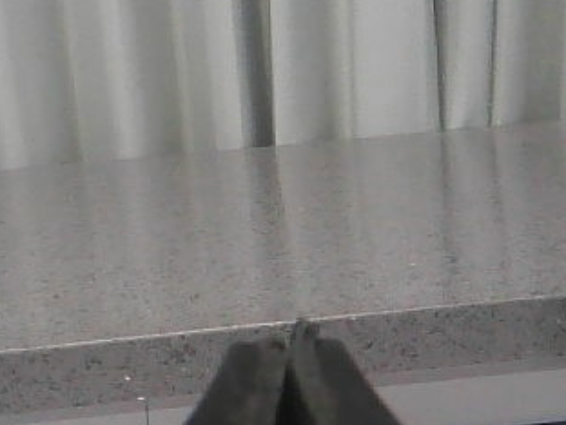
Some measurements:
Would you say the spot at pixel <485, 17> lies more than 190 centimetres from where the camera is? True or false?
False

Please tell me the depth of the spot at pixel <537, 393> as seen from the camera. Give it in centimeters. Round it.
54

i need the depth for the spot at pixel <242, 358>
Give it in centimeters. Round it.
12

